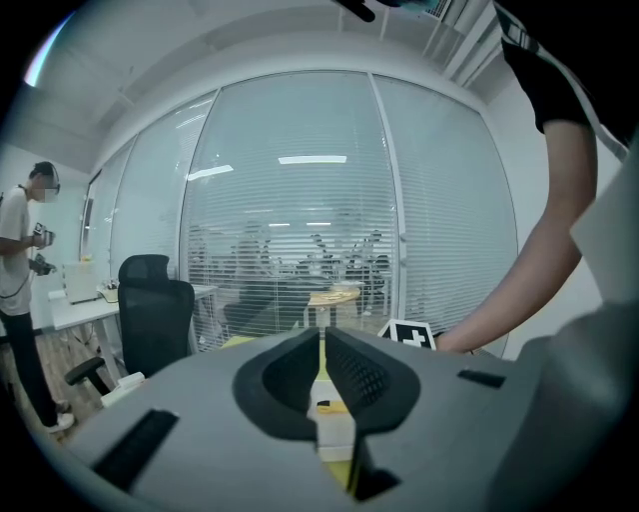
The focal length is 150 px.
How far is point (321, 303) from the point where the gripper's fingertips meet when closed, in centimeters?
53.3

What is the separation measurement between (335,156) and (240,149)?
0.489 metres

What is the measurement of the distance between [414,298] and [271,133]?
1060 mm

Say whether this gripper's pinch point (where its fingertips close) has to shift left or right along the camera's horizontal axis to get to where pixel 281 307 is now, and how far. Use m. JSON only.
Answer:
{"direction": "left", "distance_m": 0.180}

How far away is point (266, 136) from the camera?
0.625 meters

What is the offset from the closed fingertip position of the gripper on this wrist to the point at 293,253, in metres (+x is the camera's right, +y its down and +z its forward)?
(-0.123, -0.059, 0.513)

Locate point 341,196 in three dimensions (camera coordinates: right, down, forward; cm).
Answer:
(9.2, -25.1, 61.9)

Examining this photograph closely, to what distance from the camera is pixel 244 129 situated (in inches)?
24.65

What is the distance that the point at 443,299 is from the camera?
23.73 inches

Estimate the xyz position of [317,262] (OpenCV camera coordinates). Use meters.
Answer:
(-0.015, 0.032, 0.621)

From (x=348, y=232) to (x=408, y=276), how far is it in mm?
329

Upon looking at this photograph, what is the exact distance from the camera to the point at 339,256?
2.030ft

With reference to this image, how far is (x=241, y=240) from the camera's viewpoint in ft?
2.047

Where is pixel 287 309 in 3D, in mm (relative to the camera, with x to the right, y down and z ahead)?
(-146, 238, 625)

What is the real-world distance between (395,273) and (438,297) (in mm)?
275

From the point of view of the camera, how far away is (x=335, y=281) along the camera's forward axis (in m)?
0.619

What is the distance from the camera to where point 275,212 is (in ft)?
2.041

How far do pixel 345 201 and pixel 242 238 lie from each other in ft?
1.586

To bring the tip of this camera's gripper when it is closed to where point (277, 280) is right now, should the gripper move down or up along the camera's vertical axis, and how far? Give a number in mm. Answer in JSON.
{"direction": "down", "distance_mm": 57}

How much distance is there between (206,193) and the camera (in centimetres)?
62.0

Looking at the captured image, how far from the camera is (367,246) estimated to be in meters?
0.616

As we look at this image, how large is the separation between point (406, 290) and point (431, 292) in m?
0.145
